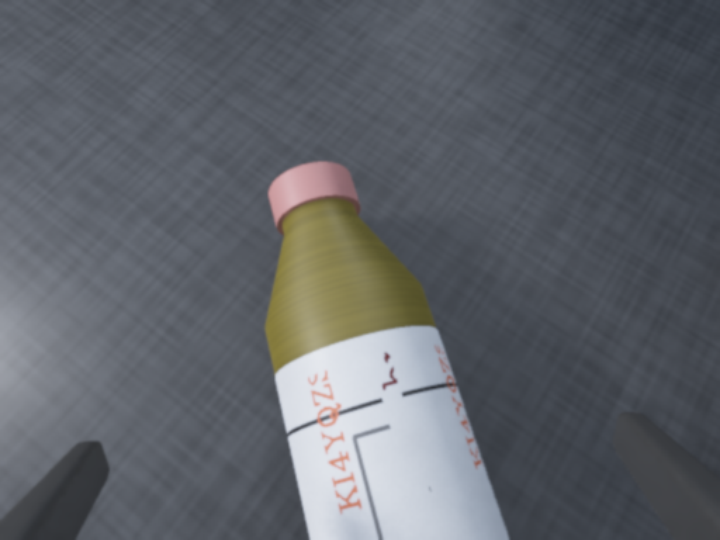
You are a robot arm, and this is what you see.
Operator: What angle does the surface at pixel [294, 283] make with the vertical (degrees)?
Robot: 49
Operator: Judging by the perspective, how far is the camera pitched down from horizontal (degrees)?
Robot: 69
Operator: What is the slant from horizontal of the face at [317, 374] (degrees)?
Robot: 31
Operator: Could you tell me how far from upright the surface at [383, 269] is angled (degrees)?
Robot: 52
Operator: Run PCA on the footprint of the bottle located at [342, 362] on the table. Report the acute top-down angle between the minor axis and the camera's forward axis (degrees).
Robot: 74
